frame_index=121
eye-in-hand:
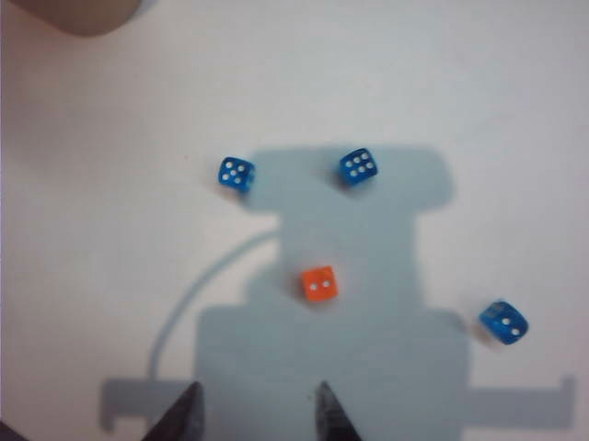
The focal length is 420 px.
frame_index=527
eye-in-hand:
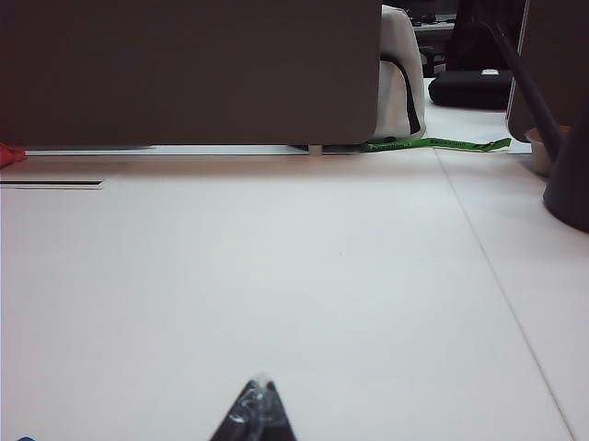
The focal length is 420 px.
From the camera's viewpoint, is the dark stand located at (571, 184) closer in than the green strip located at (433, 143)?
yes
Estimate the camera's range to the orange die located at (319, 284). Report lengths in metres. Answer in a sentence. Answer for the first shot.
It's about 0.159m away.
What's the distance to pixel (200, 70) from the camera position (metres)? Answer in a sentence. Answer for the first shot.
Pixel (200, 70) sits about 0.176m away.
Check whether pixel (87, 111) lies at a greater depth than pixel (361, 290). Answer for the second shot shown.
yes
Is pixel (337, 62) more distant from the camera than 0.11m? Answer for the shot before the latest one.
yes
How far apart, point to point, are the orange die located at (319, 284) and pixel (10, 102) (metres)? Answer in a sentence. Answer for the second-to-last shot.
I'd say 0.154m.
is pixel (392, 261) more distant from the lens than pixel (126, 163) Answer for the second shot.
no
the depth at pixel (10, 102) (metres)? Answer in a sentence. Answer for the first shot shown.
The depth is 0.181m.
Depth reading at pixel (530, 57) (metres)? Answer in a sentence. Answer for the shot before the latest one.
I'd say 0.168m.
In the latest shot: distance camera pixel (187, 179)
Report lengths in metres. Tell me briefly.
About 0.654m.
